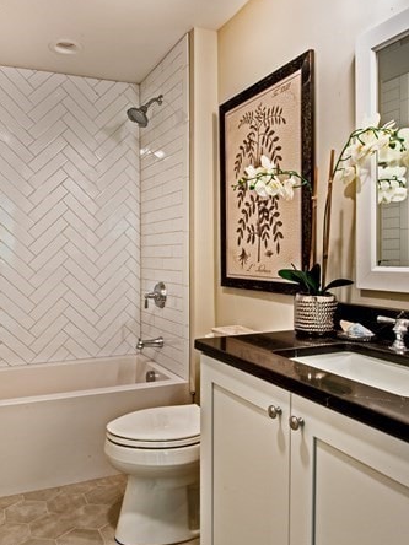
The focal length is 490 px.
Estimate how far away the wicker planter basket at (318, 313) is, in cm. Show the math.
Edge pixels: (315, 295), (315, 337)
True size: about 14.8 cm
Apparent size = 337 - 295 = 42 px
Distance from the camera = focal length * true size / apparent size = 490 * 14.8 / 42 = 172.7 cm
